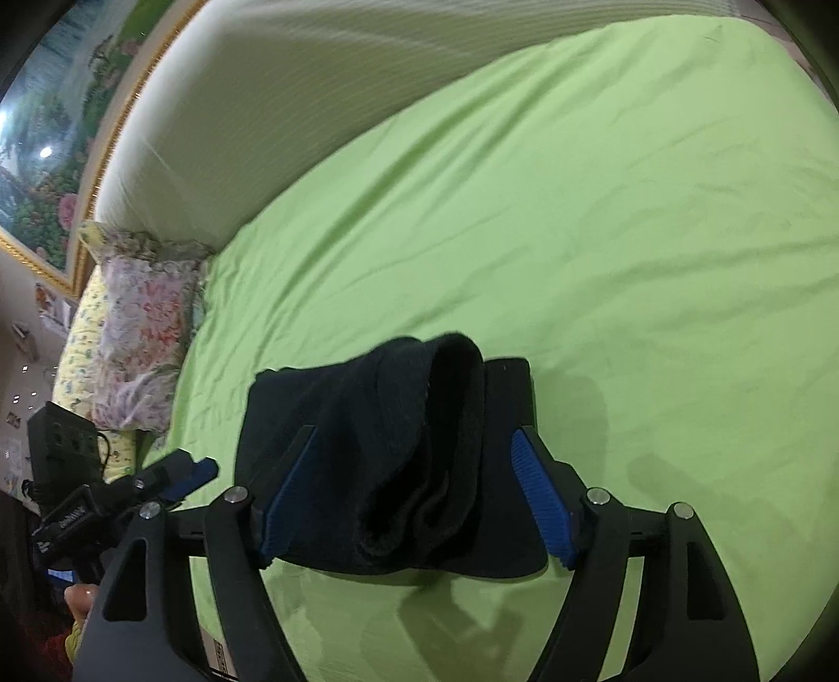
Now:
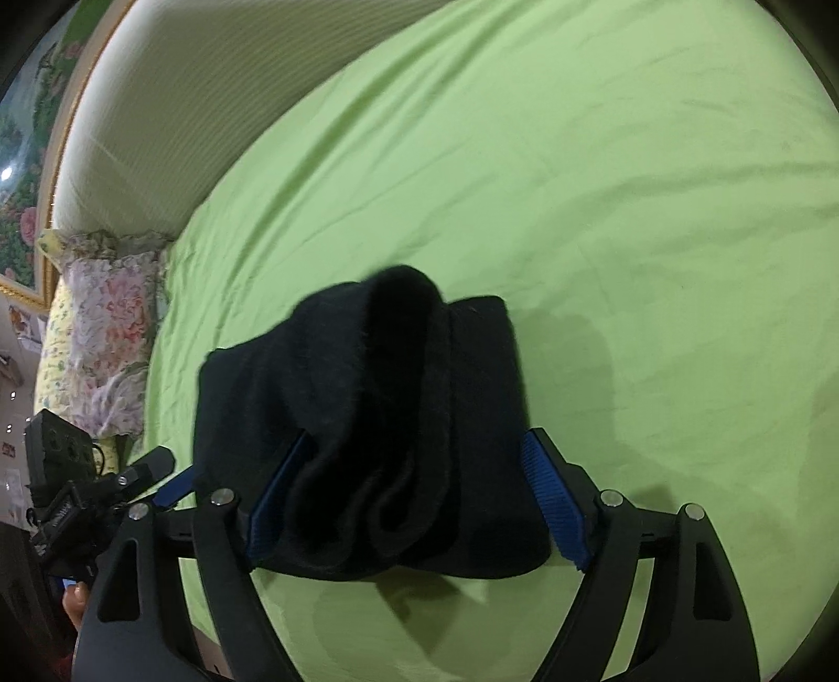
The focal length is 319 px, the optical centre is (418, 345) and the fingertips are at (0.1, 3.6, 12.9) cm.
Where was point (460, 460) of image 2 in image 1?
[487, 483]
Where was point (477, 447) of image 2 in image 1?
[499, 473]
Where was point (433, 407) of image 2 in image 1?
[467, 441]
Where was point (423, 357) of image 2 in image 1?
[463, 403]
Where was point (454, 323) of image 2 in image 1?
[488, 377]
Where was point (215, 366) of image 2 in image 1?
[267, 386]
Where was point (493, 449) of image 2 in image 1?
[511, 476]
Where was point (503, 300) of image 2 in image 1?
[527, 361]
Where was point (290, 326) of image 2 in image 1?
[362, 368]
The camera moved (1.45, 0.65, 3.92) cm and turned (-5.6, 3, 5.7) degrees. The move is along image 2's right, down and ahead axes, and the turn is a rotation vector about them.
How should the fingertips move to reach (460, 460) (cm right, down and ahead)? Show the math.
Same point in image 1: (487, 483)
Lens distortion: too large to triangulate
Depth ≈ 11.6 cm
Right of the camera ≈ 1.6 cm
Down from the camera ≈ 4.4 cm
From the fingertips = (right, down, depth) - fingertips = (1.6, 4.4, 11.6) - (0.1, 3.6, 12.9) = (1.5, 0.8, -1.3) cm
Would the fingertips close on that exact spot? yes
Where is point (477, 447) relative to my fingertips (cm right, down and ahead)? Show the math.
Same point in image 1: (499, 473)
Lens distortion: too large to triangulate
Depth ≈ 11.8 cm
Right of the camera ≈ 2.3 cm
Down from the camera ≈ 3.9 cm
From the fingertips = (right, down, depth) - fingertips = (2.3, 3.9, 11.8) - (0.1, 3.6, 12.9) = (2.2, 0.3, -1.1) cm
Would the fingertips close on that exact spot? maybe
